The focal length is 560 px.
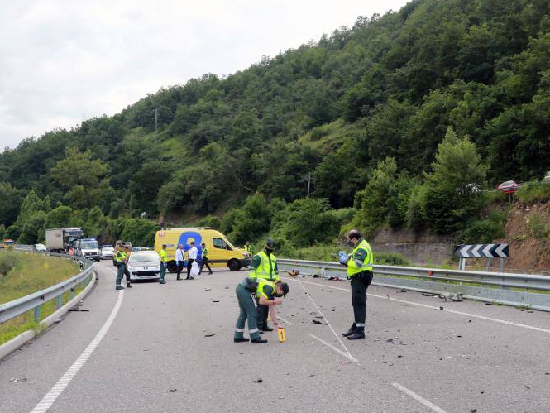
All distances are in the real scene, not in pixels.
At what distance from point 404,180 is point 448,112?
15.0m

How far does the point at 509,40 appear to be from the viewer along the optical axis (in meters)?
68.4

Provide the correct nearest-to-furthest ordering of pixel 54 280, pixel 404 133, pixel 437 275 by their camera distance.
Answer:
1. pixel 437 275
2. pixel 54 280
3. pixel 404 133

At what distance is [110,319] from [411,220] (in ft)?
116

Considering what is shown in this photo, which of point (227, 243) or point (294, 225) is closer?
point (227, 243)

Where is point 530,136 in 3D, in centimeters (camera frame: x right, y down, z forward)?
(2147, -590, 4679)

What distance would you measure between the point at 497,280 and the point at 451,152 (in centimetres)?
2931

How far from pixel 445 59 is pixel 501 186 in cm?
4074

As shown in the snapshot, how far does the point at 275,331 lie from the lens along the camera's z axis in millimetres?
10322

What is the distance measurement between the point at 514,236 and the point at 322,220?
24883mm

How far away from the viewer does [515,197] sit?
127ft

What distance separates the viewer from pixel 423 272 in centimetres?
1779

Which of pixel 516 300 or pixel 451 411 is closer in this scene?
pixel 451 411

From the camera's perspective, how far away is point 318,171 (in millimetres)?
75642

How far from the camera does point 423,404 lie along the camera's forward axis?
535cm

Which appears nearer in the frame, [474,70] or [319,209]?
[319,209]

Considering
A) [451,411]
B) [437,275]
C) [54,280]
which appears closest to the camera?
[451,411]

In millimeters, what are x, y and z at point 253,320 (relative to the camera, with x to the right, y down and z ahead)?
(-351, 1862, 9116)

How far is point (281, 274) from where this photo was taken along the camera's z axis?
29.0 m

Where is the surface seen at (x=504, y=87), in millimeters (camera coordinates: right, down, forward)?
(24080, -12517, 58512)

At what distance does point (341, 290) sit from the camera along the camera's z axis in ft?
61.5

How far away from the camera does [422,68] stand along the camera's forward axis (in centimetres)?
7806

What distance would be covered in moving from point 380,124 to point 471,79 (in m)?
13.6
